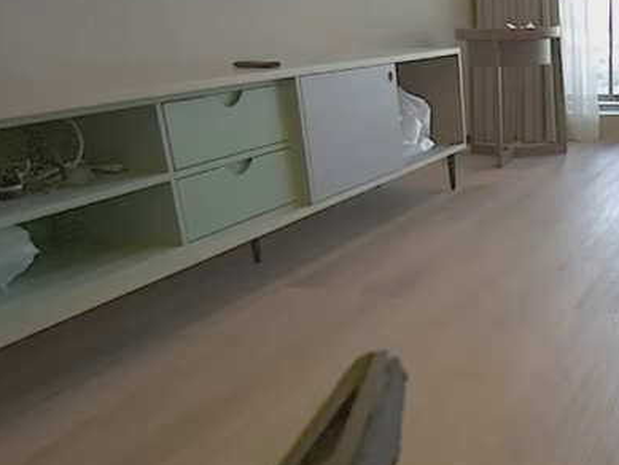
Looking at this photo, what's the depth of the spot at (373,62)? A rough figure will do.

86 in, roughly.

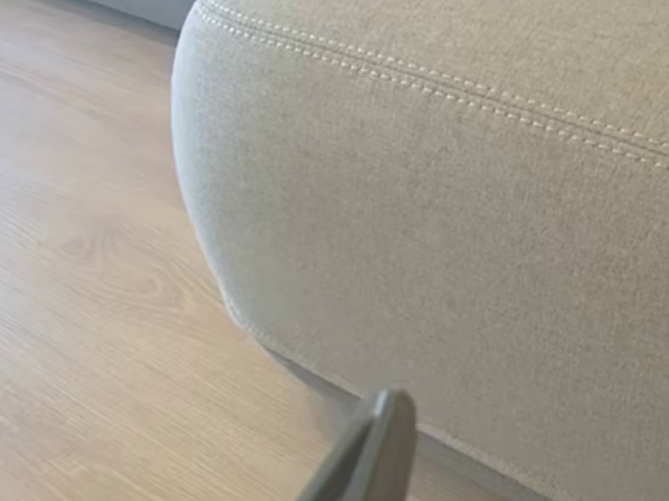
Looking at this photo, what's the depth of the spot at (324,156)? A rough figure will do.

16 in, roughly.

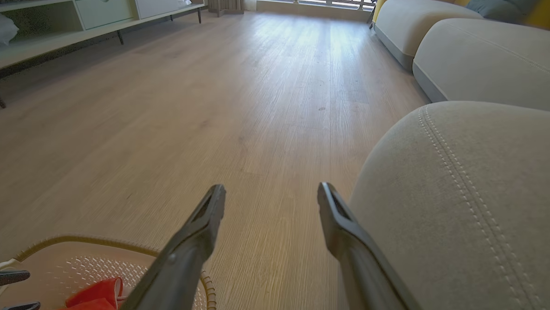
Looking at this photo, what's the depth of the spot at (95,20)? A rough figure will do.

44 in, roughly.

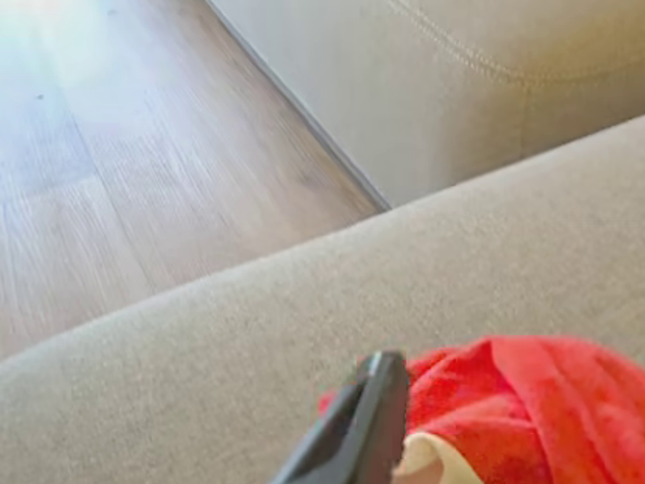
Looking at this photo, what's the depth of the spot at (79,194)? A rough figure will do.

46 in, roughly.

